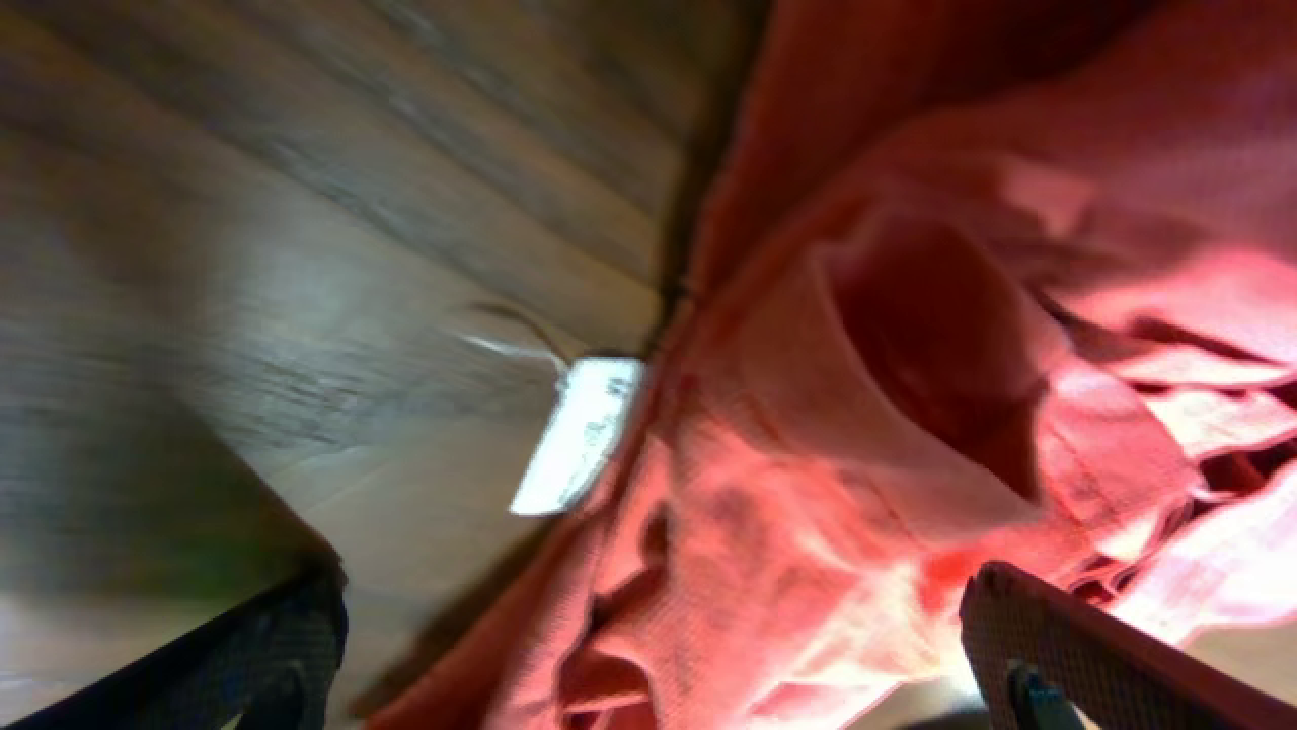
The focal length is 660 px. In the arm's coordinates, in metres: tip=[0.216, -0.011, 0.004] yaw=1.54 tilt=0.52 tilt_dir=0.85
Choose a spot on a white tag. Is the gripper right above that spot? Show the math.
White tag: pixel (588, 418)
Where the gripper would land: (647, 599)
Gap right in the image ≈ -0.001 m
Gap up in the image ≈ 0.018 m
Image right, in the arm's axes = (cos(yaw), sin(yaw)) = (cos(1.54), sin(1.54)) = (0.031, 1.000)
Image up, in the arm's axes = (-sin(yaw), cos(yaw)) = (-1.000, 0.031)
Move = gap right * image right + gap up * image up = -0.001 * (0.031, 1.000) + 0.018 * (-1.000, 0.031) = (-0.018, 0.000) m
Goal = tip + move = (0.216, -0.011) + (-0.018, 0.000) = (0.198, -0.011) m
Length of the move = sqrt((-0.018)^2 + 0.000^2) = 0.018 m
Lined up (within 0.02 m)? 0.018 < 0.02, so yes
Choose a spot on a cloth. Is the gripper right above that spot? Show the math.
Cloth: pixel (987, 163)
Where the gripper would land: (647, 599)
Gap right in the image ≈ 0.038 m
Gap up in the image ≈ 0.059 m
Image right, in the arm's axes = (cos(yaw), sin(yaw)) = (cos(1.54), sin(1.54)) = (0.031, 1.000)
Image up, in the arm's axes = (-sin(yaw), cos(yaw)) = (-1.000, 0.031)
Move = gap right * image right + gap up * image up = 0.038 * (0.031, 1.000) + 0.059 * (-1.000, 0.031) = (-0.058, 0.040) m
Goal = tip + move = (0.216, -0.011) + (-0.058, 0.040) = (0.158, 0.029) m
Length of the move = sqrt((-0.058)^2 + 0.040^2) = 0.070 m
Lined up (within 0.02 m)? 0.070 >= 0.02, so no
